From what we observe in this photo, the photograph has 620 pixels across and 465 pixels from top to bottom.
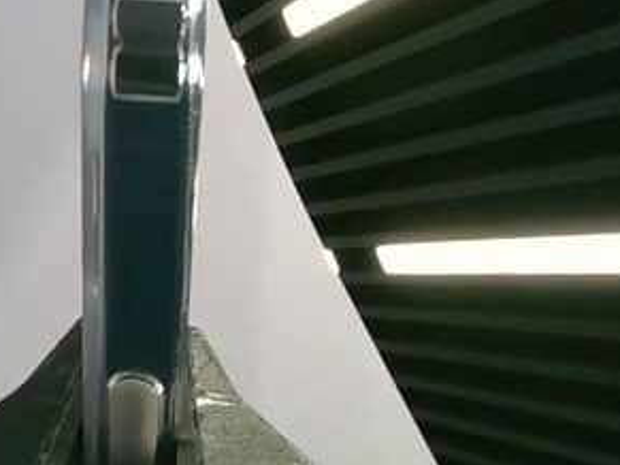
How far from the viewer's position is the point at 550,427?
2.81 metres

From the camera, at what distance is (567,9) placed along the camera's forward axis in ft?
7.05

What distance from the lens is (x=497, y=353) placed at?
282.3cm

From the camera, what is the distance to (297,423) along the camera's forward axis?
97.9 cm

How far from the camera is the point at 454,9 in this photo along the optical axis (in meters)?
2.43

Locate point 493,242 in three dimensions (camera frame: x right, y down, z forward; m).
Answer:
(0.529, 0.028, 2.592)

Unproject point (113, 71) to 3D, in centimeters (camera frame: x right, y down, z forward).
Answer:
(-1.8, -1.5, 7.6)

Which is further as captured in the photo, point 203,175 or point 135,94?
point 203,175

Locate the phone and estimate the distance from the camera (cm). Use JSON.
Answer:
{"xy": [139, 143], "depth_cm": 7.8}

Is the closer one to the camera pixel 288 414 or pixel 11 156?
pixel 11 156

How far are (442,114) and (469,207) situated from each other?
0.30 meters

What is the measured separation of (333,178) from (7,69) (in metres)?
2.43

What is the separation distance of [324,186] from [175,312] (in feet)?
10.51

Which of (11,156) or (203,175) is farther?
(203,175)

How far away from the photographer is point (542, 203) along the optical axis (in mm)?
2479

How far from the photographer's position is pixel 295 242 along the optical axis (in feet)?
3.34

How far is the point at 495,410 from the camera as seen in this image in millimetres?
2990

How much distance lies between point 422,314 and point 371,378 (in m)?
2.04
